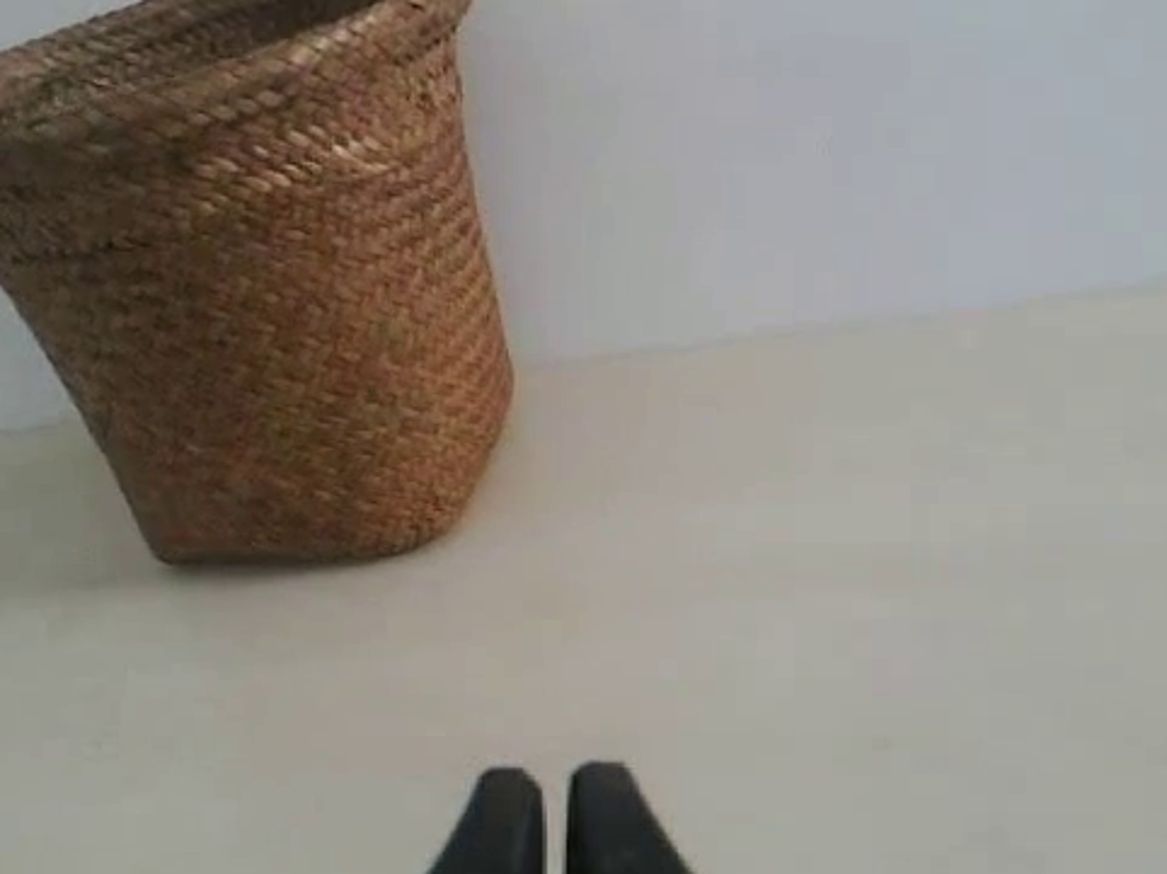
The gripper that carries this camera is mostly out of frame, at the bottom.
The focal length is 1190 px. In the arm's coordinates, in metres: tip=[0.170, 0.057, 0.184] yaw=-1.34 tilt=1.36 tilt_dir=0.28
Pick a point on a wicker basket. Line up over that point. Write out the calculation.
Wicker basket: at (214, 194)
Spot straight below the gripper: below the image
Error right in the image ≈ -0.130 m
Error up in the image ≈ 0.355 m
Image right, in the arm's axes = (cos(yaw), sin(yaw)) = (cos(-1.34), sin(-1.34)) = (0.229, -0.973)
Image up, in the arm's axes = (-sin(yaw), cos(yaw)) = (0.973, 0.229)
Move = error right × image right + error up × image up = -0.130 × (0.229, -0.973) + 0.355 × (0.973, 0.229) = (0.316, 0.208) m
Goal = tip + move = (0.170, 0.057) + (0.316, 0.208) = (0.486, 0.265) m
Length of the move = √(0.316² + 0.208²) = 0.378 m
Lined up already (within 0.02 m)? 0.378 ≥ 0.02, so no
